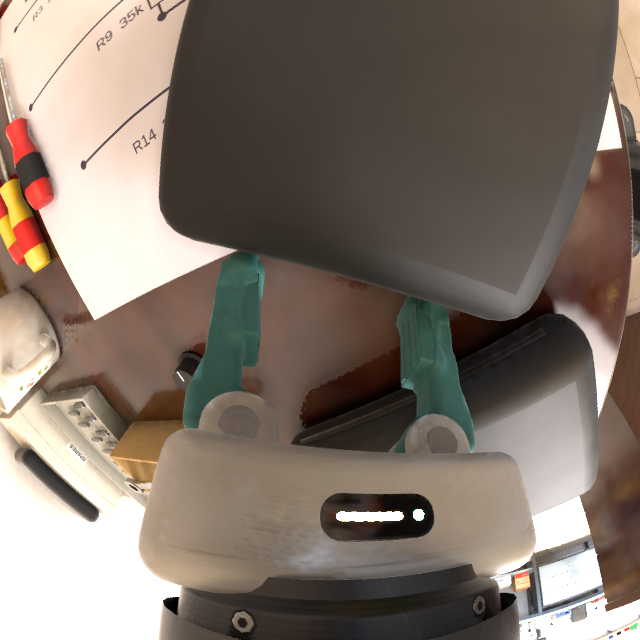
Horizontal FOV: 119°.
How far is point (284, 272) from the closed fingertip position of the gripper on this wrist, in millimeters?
41

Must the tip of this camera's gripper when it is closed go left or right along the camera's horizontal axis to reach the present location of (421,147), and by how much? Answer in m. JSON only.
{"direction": "right", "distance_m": 0.021}

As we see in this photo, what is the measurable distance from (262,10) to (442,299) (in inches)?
4.20

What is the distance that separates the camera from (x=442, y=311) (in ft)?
0.365

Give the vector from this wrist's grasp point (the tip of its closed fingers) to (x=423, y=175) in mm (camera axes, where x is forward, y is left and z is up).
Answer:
(-49, -22, 28)

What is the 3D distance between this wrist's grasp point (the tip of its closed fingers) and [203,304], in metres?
0.089

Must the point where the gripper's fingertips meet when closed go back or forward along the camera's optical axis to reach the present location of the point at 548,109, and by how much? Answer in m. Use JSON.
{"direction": "back", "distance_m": 0.068}

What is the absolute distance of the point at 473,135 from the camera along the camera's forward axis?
0.065 m

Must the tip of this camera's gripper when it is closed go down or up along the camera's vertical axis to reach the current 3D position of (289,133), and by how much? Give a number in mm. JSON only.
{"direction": "up", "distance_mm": 40}

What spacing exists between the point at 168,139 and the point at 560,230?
0.128 meters

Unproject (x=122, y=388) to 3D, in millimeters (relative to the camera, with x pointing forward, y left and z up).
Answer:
(236, 180, -62)

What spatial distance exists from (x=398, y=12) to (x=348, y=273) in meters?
0.082

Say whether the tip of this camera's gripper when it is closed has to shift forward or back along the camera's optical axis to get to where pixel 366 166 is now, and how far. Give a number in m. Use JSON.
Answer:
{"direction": "back", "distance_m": 0.047}

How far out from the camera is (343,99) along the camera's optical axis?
0.066 meters

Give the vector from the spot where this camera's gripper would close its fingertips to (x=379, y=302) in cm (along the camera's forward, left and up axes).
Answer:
(3.1, -2.4, -0.3)

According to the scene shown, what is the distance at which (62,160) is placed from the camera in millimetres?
133

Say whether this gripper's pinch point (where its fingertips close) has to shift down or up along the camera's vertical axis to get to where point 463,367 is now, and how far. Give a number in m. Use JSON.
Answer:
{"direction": "down", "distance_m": 0.036}

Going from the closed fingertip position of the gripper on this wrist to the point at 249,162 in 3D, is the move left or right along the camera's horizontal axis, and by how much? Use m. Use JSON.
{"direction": "left", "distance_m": 0.026}

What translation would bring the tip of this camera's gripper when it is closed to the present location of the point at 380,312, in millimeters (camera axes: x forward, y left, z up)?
(34, -25, -8)

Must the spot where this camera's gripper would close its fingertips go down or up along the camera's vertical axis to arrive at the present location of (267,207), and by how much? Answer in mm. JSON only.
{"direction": "up", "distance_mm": 22}
